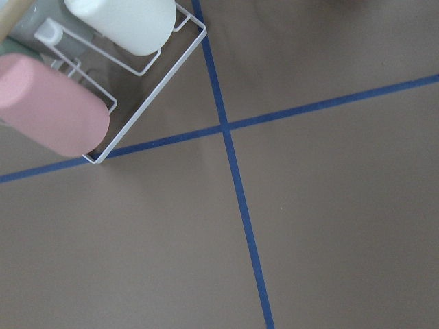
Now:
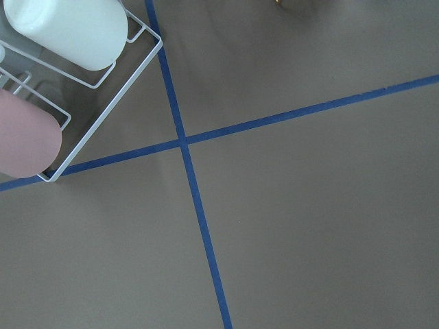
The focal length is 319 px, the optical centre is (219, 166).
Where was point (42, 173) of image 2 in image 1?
[88, 155]
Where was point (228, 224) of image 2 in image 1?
[268, 212]
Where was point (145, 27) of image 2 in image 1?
[189, 16]
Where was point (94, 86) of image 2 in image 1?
[139, 73]
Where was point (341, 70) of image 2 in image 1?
[391, 55]
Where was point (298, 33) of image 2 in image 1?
[346, 19]
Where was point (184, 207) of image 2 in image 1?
[225, 193]
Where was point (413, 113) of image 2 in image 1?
out of view
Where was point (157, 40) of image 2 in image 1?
[201, 29]
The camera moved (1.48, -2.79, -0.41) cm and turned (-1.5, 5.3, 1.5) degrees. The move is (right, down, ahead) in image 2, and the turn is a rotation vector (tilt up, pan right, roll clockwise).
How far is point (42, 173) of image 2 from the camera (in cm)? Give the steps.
In image 1: (88, 155)
Lens distortion: small
With the camera's turn undone = (88, 155) rotated by (1.5, -5.3, -1.5) degrees = (52, 150)
Disparity in y = 150 - 173 = -23 px
Pixels from centre = 150 - 166 = -16 px
Depth = (focal length * move down - pixels from centre * move ahead) / disparity = (319 * (-2.79) - (-16) * (-0.41)) / (-23) = (-890.01 - 6.56) / (-23) = -896.57 / (-23) = 39.0 cm
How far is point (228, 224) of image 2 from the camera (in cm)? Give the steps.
In image 1: (268, 212)
Lens distortion: small
With the camera's turn undone = (268, 212) rotated by (1.5, -5.3, -1.5) degrees = (239, 202)
Disparity in y = 202 - 224 = -22 px
Pixels from centre = 202 - 166 = 36 px
Depth = (focal length * move down - pixels from centre * move ahead) / disparity = (319 * (-2.79) - 36 * (-0.41)) / (-22) = (-890.01 - (-14.76)) / (-22) = -875.25 / (-22) = 39.8 cm
